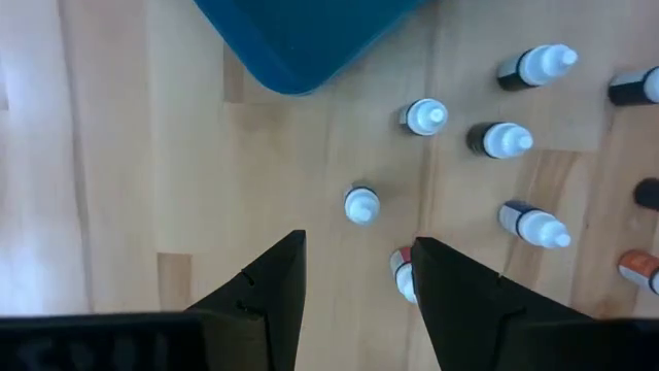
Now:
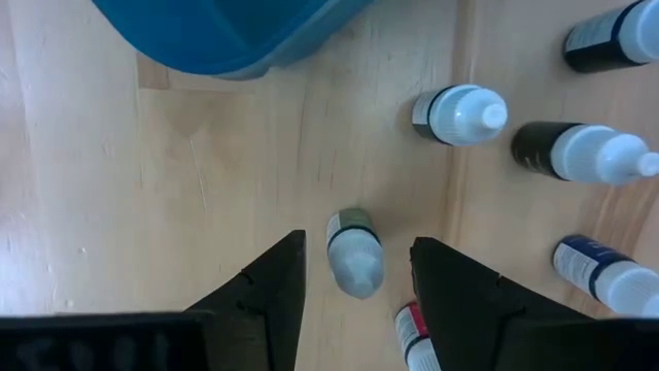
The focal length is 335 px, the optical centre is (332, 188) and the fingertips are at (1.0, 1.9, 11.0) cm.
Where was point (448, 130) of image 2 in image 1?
[416, 126]
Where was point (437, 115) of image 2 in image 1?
[410, 118]
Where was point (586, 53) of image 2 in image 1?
[507, 79]
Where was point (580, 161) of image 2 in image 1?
[497, 145]
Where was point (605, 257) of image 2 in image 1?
[526, 209]
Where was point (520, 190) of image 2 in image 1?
[473, 166]
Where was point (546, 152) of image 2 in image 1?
[481, 140]
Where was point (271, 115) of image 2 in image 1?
[308, 120]
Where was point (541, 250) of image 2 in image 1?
[490, 210]
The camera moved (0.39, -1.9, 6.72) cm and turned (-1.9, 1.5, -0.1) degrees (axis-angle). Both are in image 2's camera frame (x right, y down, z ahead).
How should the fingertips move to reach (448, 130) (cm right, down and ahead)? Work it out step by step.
Match in image 1: (416, 126)
Lens distortion: small
With the camera's turn undone = (416, 126) rotated by (1.9, -1.5, 0.1) degrees = (407, 115)
Shift in x = 407 - 448 = -41 px
Pixels from centre = 407 - 332 = 75 px
Depth = (focal length * move right - pixels from centre * move ahead) / shift = (335 * 0.39 - 75 * 6.72) / (-41) = (130.65 - 504) / (-41) = -373.35 / (-41) = 9.1 cm
Right of the camera = (x - centre x) * depth / focal length = (448 - 332) * 9.1 / 335 = 3.2 cm
Down from the camera = (y - centre y) * depth / focal length = (130 - 188) * 9.1 / 335 = -1.6 cm
From the fingertips = (right, down, depth) - fingertips = (3.2, -1.6, 9.1) - (1.0, 1.9, 11.0) = (2.2, -3.5, -1.9) cm
Would closing now pinch that exact spot? no
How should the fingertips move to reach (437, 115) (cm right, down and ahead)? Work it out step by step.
Match in image 1: (410, 118)
Lens distortion: small
With the camera's turn undone = (410, 118) rotated by (1.9, -1.5, 0.1) degrees = (401, 107)
Shift in x = 401 - 437 = -36 px
Pixels from centre = 401 - 332 = 69 px
Depth = (focal length * move right - pixels from centre * move ahead) / shift = (335 * 0.39 - 69 * 6.72) / (-36) = (130.65 - 463.68) / (-36) = -333.03 / (-36) = 9.3 cm
Right of the camera = (x - centre x) * depth / focal length = (437 - 332) * 9.3 / 335 = 2.9 cm
Down from the camera = (y - centre y) * depth / focal length = (115 - 188) * 9.3 / 335 = -2.0 cm
From the fingertips = (right, down, depth) - fingertips = (2.9, -2.0, 9.3) - (1.0, 1.9, 11.0) = (1.9, -3.9, -1.7) cm
Would closing now pinch that exact spot? no
